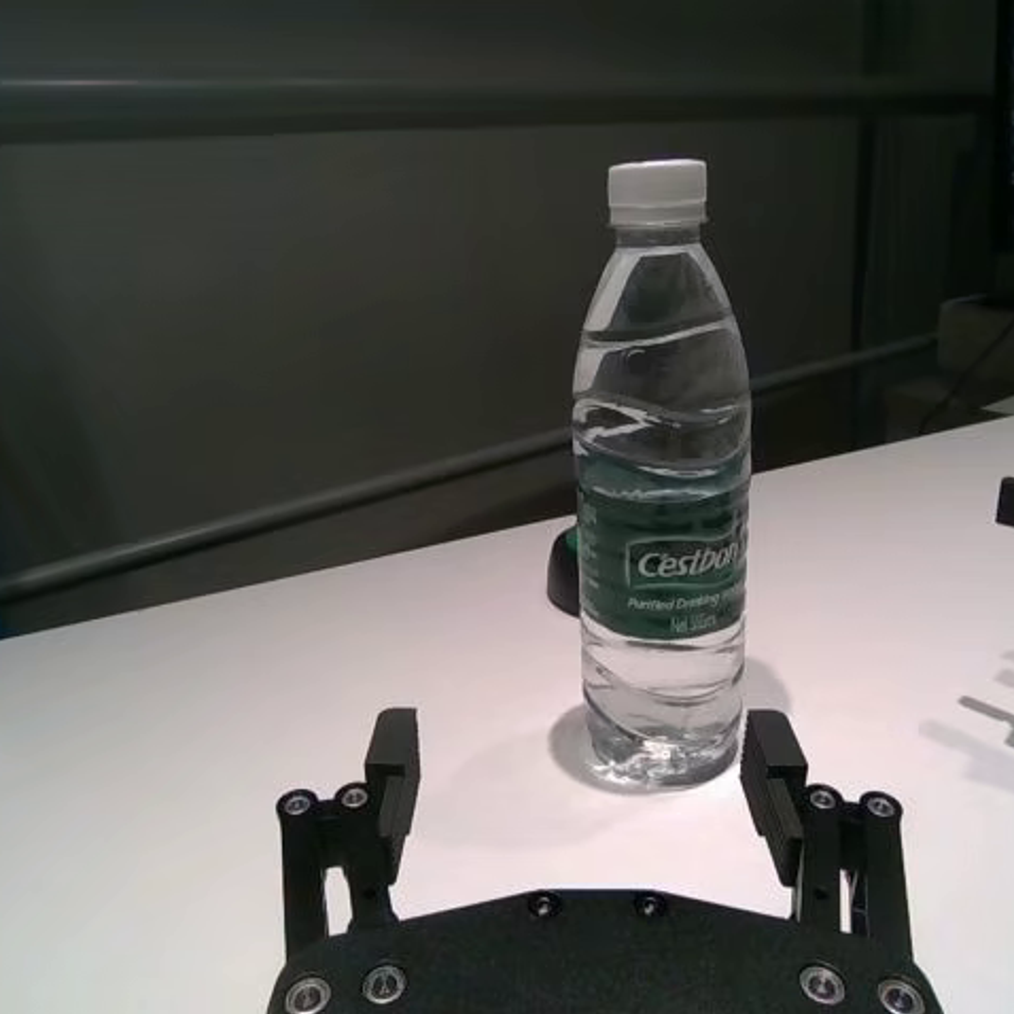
1. The bottle at column 660, row 372 — real length?
A. 229 millimetres
B. 394 millimetres
A.
2. the bottle at column 660, row 372, width
A. 14 millimetres
B. 29 millimetres
C. 60 millimetres
D. 7 millimetres
C.
3. Say the depth of the bottle at column 660, row 372.
A. 558 millimetres
B. 132 millimetres
C. 272 millimetres
D. 64 millimetres
C.
